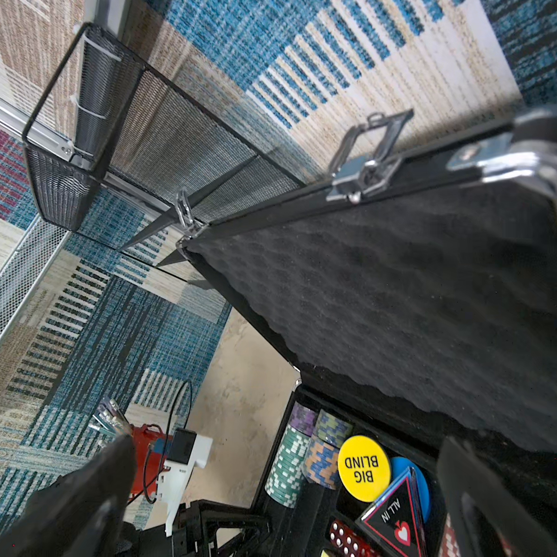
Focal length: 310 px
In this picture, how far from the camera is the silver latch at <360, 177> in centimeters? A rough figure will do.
about 11 centimetres

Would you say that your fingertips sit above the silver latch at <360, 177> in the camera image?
no

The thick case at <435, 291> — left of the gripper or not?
no

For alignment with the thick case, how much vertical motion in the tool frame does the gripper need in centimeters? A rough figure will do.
up by 2 centimetres

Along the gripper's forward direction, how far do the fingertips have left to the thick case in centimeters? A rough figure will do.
about 6 centimetres

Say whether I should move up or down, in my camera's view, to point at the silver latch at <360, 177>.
up

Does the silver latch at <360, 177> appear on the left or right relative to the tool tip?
right

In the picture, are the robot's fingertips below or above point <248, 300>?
below

